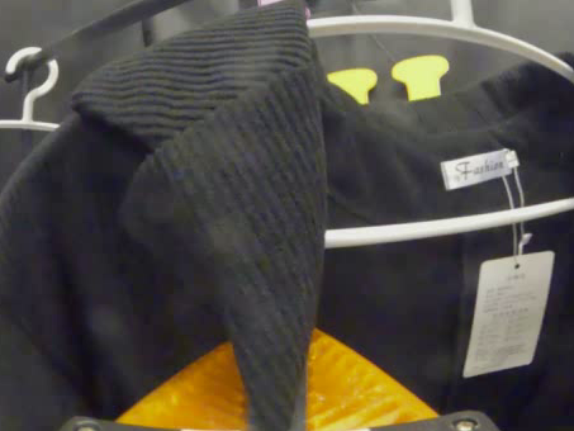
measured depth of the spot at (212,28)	4.7in
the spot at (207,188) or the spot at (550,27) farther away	the spot at (550,27)
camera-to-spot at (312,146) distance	4.3in
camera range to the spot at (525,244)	8.4in
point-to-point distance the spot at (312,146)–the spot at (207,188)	1.2in
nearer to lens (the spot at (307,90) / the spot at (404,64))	the spot at (307,90)
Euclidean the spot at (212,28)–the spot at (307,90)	1.7in
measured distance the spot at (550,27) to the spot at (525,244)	34.3in
